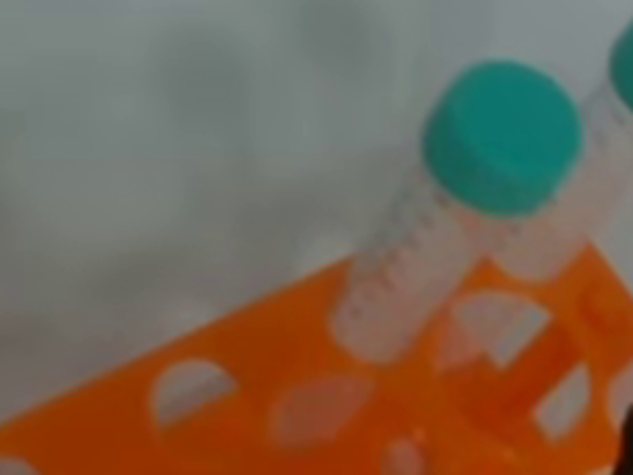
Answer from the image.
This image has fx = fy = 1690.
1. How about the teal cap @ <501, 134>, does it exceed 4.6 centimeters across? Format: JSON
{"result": false}
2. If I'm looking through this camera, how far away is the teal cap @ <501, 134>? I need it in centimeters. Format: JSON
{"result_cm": 23}
